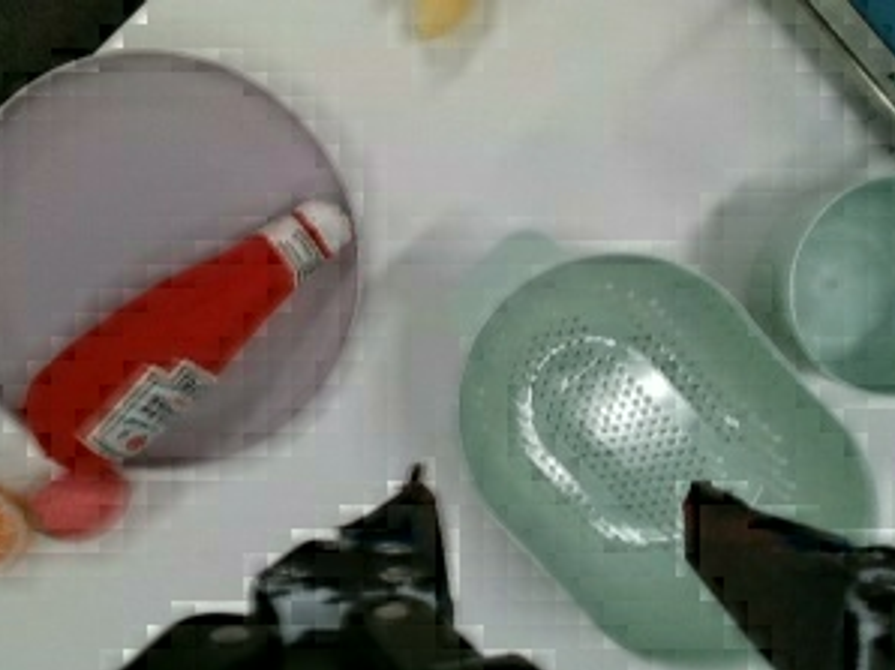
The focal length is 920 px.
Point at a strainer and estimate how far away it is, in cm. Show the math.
Pixel: (656, 452)
Edges: (539, 558), (771, 345)
Size in the image = sqrt((771 - 539)**2 + (558 - 345)**2) = 315 px
Real size ~ 17.6 cm
Depth = focal length * real size / size in the image = 920 * 17.6 / 315 = 51.4 cm
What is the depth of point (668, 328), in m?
0.528
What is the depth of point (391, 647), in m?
0.102
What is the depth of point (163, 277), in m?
0.562
